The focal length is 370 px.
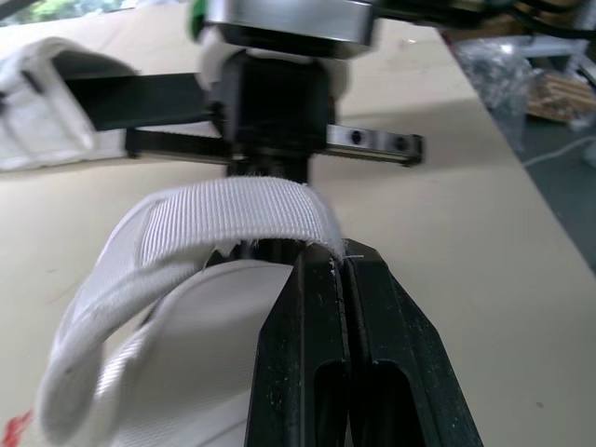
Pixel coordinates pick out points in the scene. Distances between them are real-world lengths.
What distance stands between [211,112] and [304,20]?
0.062 meters

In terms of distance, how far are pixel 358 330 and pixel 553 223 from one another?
0.184 metres

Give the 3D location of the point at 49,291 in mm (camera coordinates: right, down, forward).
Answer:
(-137, 38, 198)

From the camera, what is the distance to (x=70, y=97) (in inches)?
9.59

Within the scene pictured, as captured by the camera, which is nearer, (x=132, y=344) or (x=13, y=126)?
(x=132, y=344)

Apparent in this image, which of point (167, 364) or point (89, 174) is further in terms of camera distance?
point (89, 174)

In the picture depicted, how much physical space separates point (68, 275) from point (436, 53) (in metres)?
0.342

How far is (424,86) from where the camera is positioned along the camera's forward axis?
0.300 metres

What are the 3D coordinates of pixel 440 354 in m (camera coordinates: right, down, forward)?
(0.024, 0.022, 0.062)

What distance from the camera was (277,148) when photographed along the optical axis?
12.8cm

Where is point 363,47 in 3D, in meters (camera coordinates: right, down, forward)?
(0.018, -0.051, 0.106)

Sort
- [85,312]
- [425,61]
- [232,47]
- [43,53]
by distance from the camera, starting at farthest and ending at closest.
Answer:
[425,61]
[43,53]
[232,47]
[85,312]

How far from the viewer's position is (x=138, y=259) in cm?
6.9

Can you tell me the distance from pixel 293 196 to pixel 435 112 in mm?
231

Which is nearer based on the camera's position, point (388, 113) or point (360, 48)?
point (360, 48)

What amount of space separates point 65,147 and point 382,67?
0.266 metres

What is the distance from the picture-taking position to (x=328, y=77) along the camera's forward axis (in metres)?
0.131

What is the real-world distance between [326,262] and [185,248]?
0.095 ft

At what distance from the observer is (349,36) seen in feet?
0.337

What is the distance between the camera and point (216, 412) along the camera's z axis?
8.7cm

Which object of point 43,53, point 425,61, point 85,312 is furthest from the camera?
point 425,61

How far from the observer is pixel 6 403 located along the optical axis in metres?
0.159

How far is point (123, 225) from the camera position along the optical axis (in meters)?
0.080
